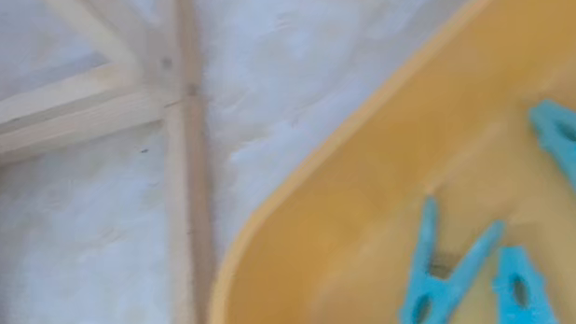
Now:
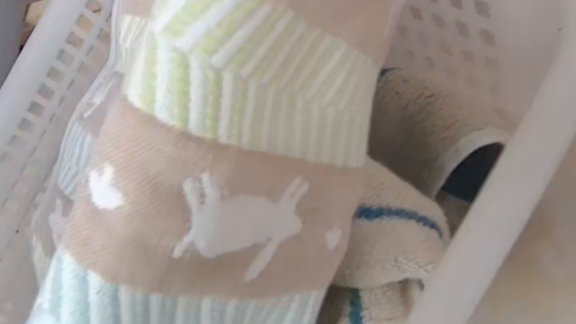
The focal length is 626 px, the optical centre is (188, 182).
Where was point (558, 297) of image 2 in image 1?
out of view
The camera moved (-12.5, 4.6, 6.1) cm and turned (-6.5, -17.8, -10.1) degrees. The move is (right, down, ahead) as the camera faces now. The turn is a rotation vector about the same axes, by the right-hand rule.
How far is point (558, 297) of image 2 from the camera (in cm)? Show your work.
Match in image 1: out of view, so can't triangulate
Estimated depth ≈ 24.0 cm
